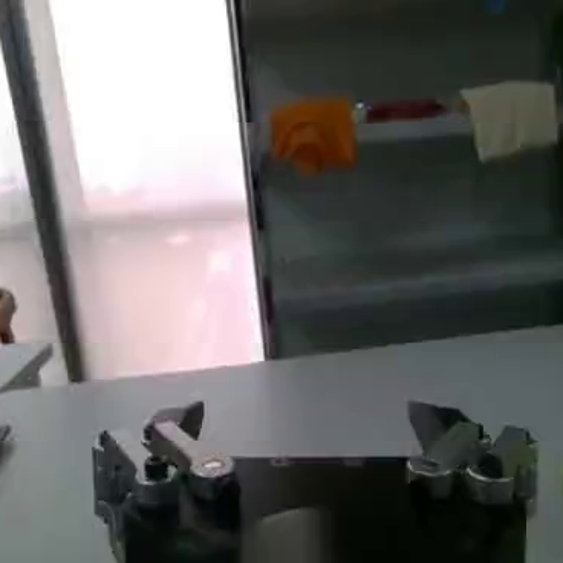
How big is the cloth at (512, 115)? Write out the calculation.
Physical size ≈ 19.2 cm
Opposite edges: (473, 126), (555, 105)
Size in the image = √((555 − 473)² + (126 − 105)²) = 85 px
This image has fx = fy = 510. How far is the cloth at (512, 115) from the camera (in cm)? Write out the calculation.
Depth = focal length × physical size / size in the image = 510 × 19.2 / 85 = 115.2 cm
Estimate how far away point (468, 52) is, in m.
1.45
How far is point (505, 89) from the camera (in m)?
1.11
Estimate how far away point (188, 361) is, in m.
1.80
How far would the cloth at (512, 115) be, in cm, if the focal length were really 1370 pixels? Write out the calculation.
Depth = focal length × physical size / size in the image = 1370 × 19.2 / 85 = 309.5 cm
